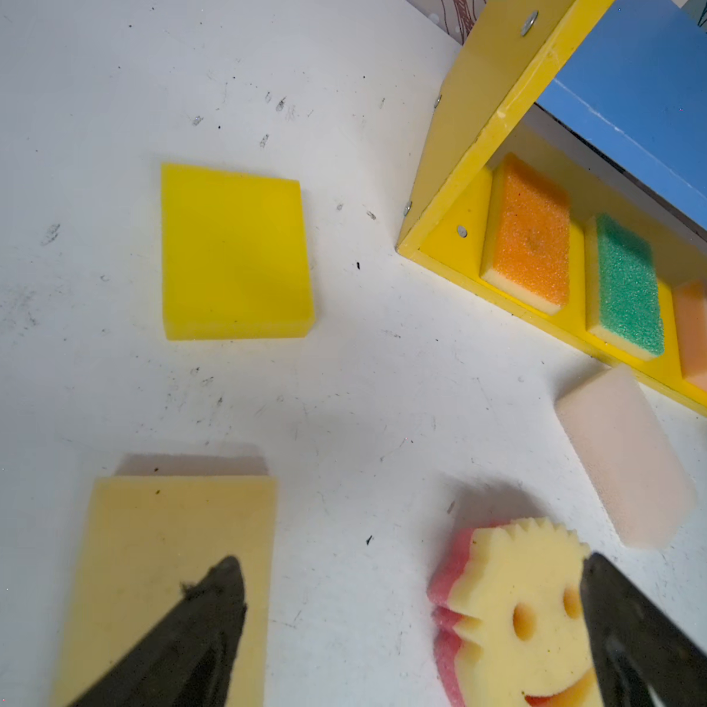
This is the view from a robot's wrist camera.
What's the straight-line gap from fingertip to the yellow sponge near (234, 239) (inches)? Around 7.0 inches to the yellow sponge near (234, 239).
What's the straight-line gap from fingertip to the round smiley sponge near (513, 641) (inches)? Around 5.4 inches to the round smiley sponge near (513, 641).
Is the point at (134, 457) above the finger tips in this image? Yes.
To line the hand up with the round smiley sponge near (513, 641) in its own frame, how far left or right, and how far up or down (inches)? The alignment correction needed for the round smiley sponge near (513, 641) in gripper coordinates is 2.0 inches right and 4.6 inches down.
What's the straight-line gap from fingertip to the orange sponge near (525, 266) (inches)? Around 9.5 inches to the orange sponge near (525, 266).
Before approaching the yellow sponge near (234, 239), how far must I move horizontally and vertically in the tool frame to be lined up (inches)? The sideways and vertical offset from the gripper's axis to the yellow sponge near (234, 239) is 3.5 inches left and 1.6 inches up.
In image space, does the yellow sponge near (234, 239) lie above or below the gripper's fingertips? In the photo, the yellow sponge near (234, 239) is above the gripper's fingertips.
